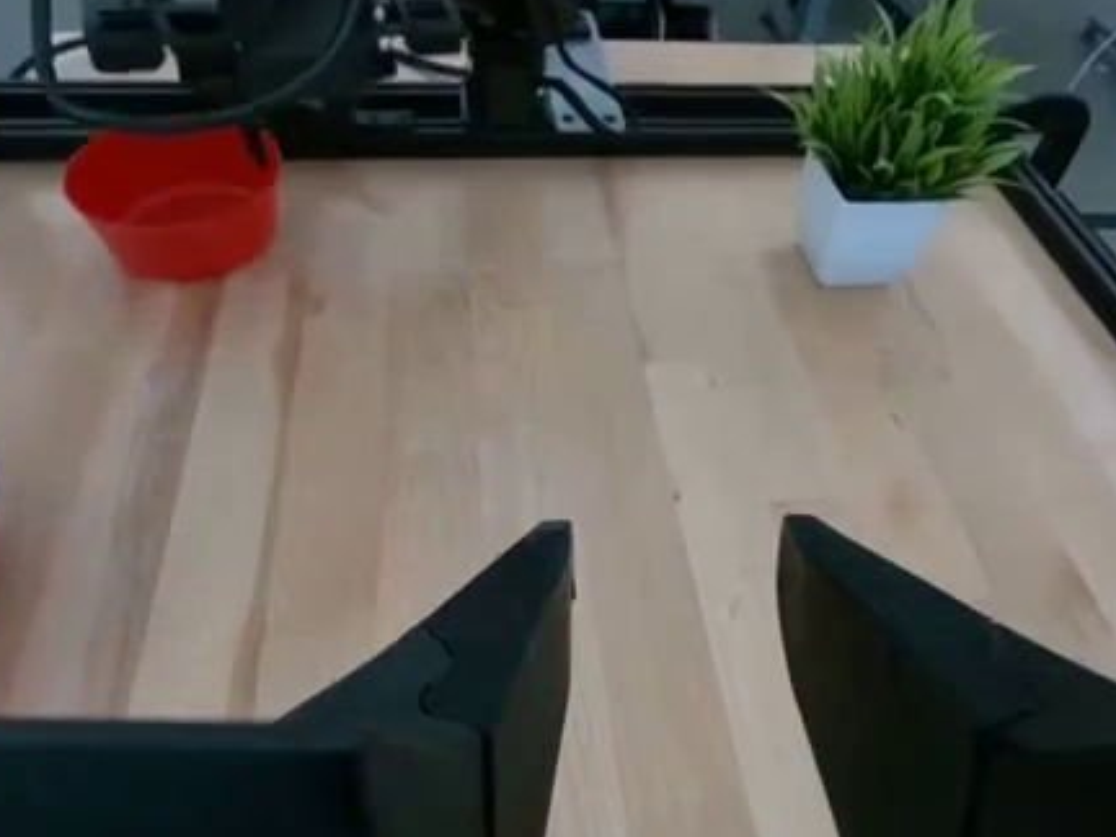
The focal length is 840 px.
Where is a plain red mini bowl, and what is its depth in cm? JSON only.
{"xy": [174, 195], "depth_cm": 52.2}
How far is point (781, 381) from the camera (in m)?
0.47
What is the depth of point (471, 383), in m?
0.45
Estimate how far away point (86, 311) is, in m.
0.46
